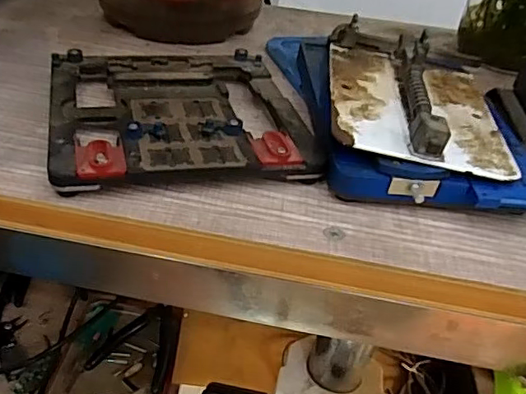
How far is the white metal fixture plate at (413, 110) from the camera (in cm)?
25.8
